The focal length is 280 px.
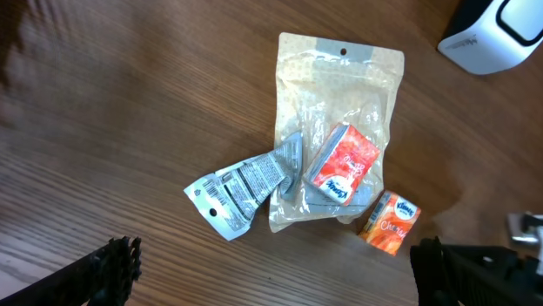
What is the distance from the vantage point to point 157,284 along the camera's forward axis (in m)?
0.324

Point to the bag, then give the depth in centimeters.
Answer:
(339, 94), 31.4 centimeters

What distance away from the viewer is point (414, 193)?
389mm

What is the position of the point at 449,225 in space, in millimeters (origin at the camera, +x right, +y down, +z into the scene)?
(265, 108, 413)

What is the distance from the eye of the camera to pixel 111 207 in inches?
11.82

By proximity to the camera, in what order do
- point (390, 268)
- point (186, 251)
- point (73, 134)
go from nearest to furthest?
1. point (73, 134)
2. point (186, 251)
3. point (390, 268)

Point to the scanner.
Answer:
(500, 28)

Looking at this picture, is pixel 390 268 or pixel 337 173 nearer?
pixel 337 173

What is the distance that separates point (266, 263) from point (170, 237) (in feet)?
0.395

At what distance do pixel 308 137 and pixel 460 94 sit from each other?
0.773 feet

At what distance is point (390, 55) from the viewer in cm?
32.4

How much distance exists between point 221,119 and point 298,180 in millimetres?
110

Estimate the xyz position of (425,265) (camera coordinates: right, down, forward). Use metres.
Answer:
(0.049, 0.036, 0.088)

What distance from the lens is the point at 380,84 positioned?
32.8 centimetres

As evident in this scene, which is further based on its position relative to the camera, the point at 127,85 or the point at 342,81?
the point at 342,81

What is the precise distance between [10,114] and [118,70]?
0.106 meters

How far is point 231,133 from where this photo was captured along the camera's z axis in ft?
1.041

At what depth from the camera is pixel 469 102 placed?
0.387 m

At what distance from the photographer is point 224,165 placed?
1.053 feet
